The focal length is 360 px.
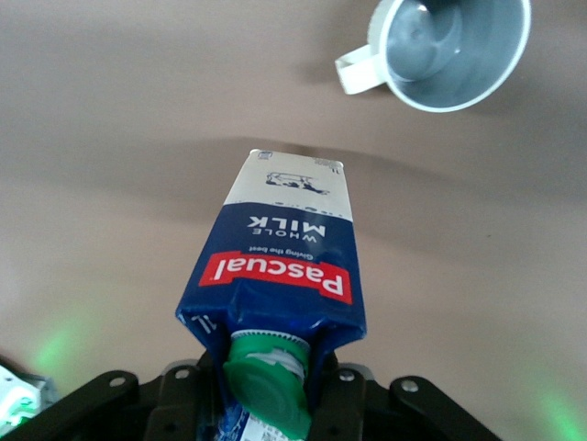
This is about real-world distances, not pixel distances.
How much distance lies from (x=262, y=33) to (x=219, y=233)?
209 millimetres

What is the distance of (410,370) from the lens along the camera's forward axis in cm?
48.8

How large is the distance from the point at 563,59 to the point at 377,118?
6.07 inches

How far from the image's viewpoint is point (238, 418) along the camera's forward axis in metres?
0.129

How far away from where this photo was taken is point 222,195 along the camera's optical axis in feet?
1.215

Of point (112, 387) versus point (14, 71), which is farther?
point (14, 71)

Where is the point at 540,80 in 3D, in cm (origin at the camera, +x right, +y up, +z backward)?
(20.6, 12.1, -29.7)

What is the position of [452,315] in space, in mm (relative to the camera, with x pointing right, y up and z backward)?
(191, -111, -433)

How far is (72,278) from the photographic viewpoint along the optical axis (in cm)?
44.1

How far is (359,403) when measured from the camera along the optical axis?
3.93 inches

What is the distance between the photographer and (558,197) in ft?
1.144

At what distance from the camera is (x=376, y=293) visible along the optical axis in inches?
16.66

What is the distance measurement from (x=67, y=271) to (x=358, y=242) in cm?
35.6

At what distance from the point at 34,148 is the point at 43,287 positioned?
0.193 meters

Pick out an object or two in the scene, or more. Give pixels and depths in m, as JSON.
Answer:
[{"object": "milk", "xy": [285, 258], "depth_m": 0.146}, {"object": "cup", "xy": [454, 47], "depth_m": 0.281}]

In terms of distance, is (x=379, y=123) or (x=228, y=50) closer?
(x=228, y=50)

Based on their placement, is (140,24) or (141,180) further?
(141,180)

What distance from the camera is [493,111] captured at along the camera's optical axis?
1.024 ft
